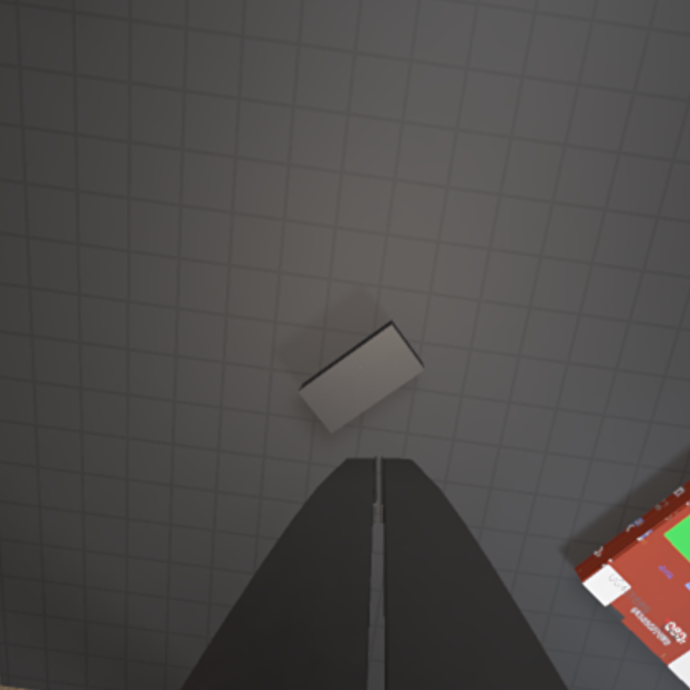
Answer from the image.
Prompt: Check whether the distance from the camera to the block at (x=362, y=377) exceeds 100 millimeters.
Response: yes

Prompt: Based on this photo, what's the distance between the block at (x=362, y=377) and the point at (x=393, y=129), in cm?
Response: 12.3 centimeters

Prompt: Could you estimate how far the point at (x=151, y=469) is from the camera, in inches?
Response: 11.5 inches

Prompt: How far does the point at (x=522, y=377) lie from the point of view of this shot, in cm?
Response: 26.0 centimeters

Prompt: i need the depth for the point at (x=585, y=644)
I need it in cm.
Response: 29.2 centimeters

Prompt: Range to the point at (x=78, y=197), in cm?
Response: 26.3 centimeters

